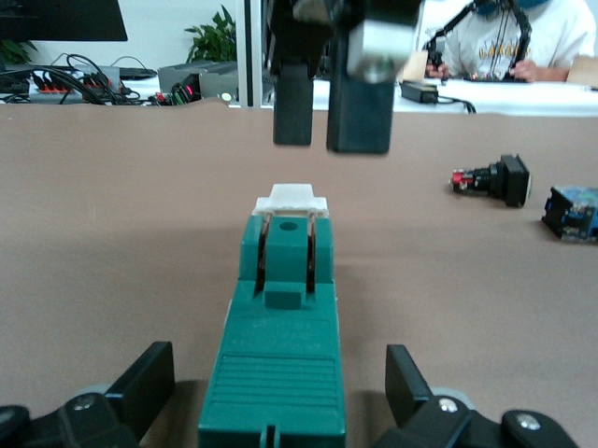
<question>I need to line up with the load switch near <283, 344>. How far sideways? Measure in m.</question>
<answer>Close to 0.004 m to the right.</answer>
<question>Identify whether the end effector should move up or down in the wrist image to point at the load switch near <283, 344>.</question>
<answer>Looks like up.</answer>
